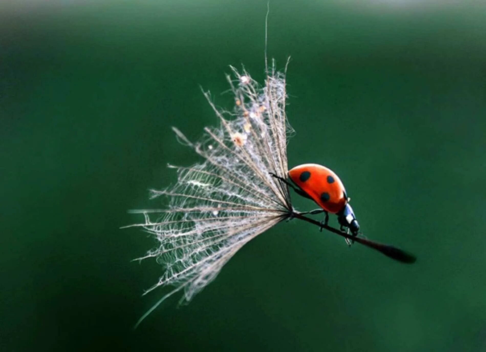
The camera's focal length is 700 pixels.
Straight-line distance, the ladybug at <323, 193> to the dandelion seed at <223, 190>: 0.9 cm.
